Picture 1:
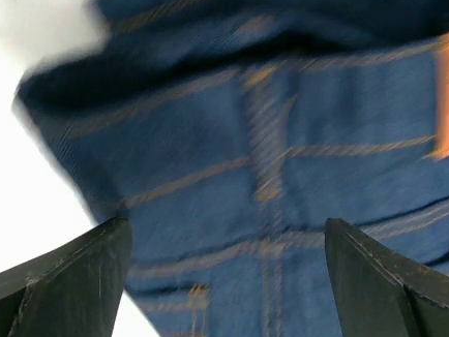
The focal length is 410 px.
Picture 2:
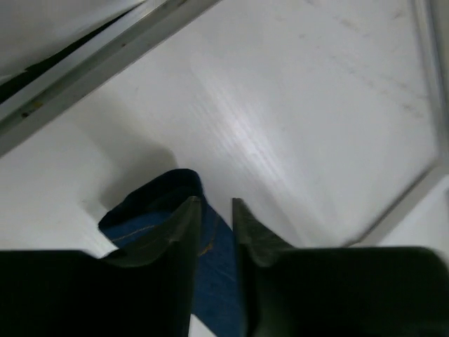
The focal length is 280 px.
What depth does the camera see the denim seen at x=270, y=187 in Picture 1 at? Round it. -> 18 centimeters
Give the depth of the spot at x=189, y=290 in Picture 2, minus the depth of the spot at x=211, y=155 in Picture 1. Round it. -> -5 centimeters
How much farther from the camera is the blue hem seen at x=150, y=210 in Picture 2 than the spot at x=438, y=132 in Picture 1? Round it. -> 7 centimeters
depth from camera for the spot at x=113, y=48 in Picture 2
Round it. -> 21 centimeters
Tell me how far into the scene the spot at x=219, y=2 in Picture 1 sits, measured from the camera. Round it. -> 16 centimeters
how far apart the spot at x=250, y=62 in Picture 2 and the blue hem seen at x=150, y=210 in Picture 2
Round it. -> 16 centimeters
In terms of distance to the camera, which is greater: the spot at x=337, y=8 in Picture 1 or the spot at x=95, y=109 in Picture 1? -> the spot at x=337, y=8 in Picture 1
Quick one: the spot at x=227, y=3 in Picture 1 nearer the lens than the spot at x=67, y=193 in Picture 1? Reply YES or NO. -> YES
